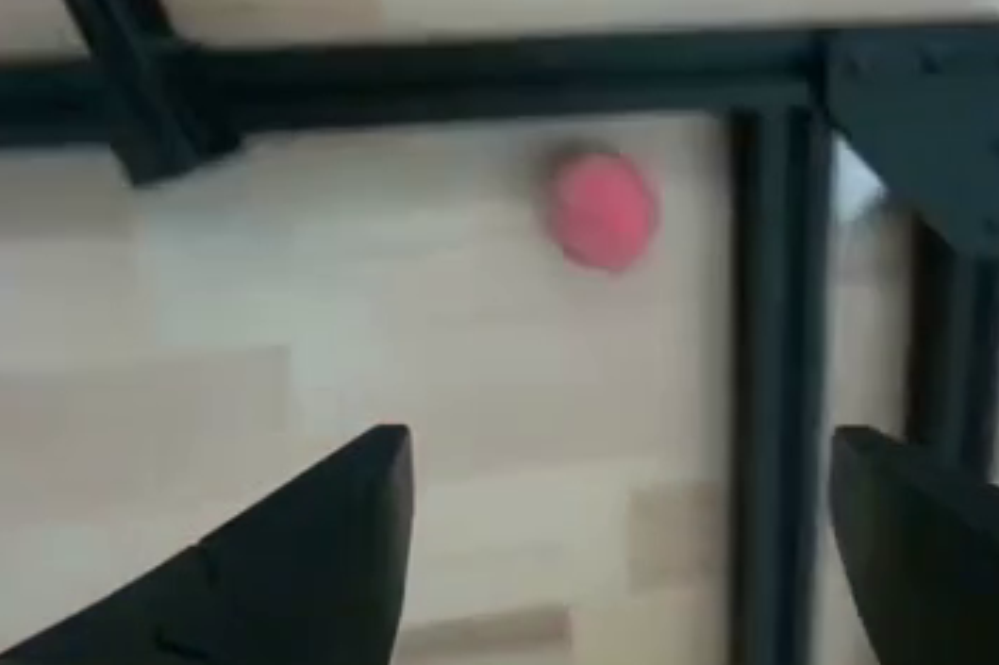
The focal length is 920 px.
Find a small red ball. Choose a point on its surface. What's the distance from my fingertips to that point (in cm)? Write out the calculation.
Where the fingertips would meet: at (645, 470), depth ≈ 10.9 cm
Small red ball: at (604, 205), depth ≈ 21.9 cm
Ahead = object depth - fingertip depth = 21.9 - 10.9 = 11.0 cm
Right of the fingertips ≈ 0.1 cm
Down from the fingertips ≈ -4.4 cm
Distance = sqrt(ahead^2 + right^2 + down^2) = sqrt(11.0^2 + 0.1^2 + (-4.4)^2) = 11.8 cm
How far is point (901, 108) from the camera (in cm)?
22.9
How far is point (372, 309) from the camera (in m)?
0.239
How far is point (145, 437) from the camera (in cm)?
23.5
